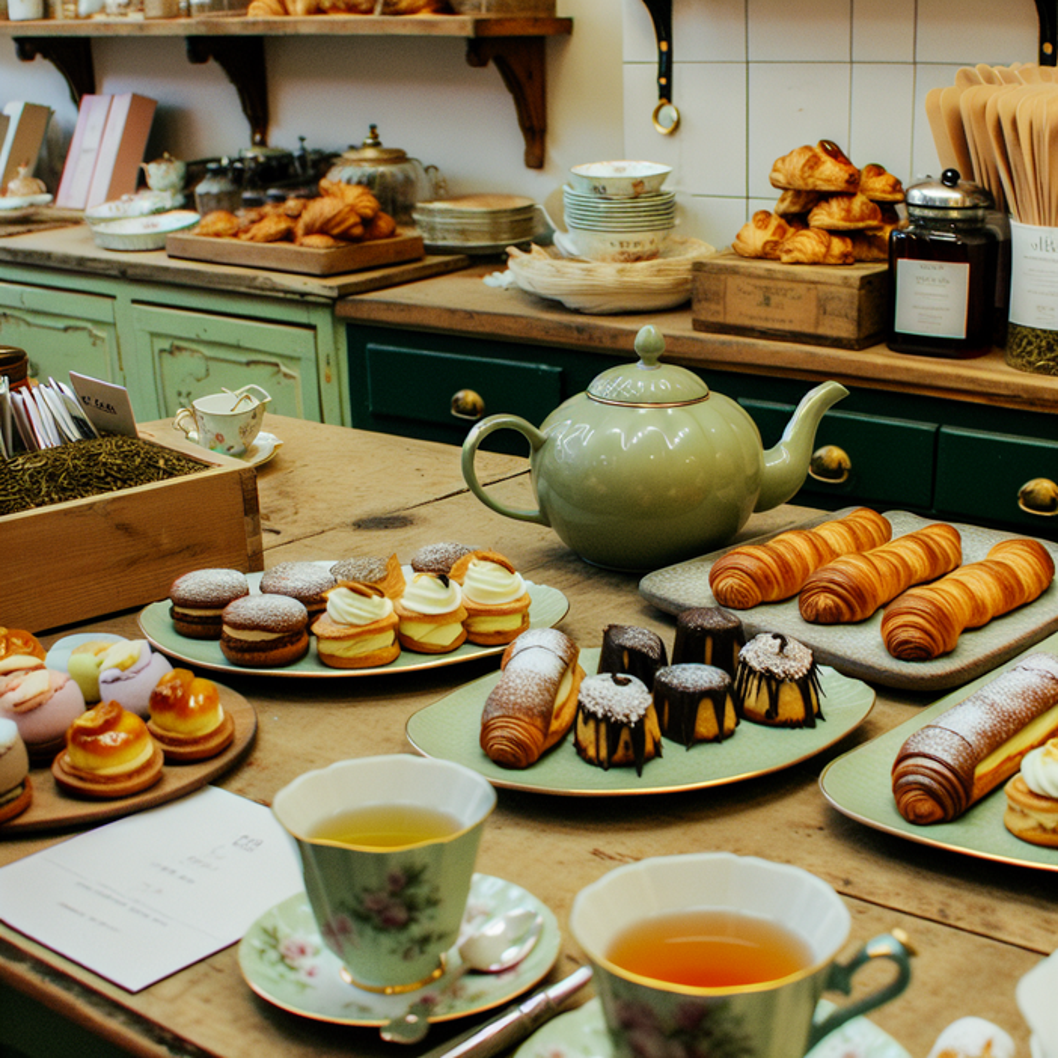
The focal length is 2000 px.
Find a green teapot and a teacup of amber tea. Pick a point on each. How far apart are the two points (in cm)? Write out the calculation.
Green teapot: pixel (653, 463), depth ≈ 136.3 cm
Teacup of amber tea: pixel (386, 859), depth ≈ 89.4 cm
Offset across the image ≈ 24.3 cm
Depth offset = 136.3 - 89.4 = 46.9 cm
Straight-line distance = √(offset across the image² + depth offset²) = √(24.3² + 46.9²) = 52.8 cm
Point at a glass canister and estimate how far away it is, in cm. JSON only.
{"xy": [944, 270], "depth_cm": 193.7}
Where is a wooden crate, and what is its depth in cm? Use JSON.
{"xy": [791, 300], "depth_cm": 207.5}
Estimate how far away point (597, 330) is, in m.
2.240
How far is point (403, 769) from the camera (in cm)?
95.2
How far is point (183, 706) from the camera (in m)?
1.126
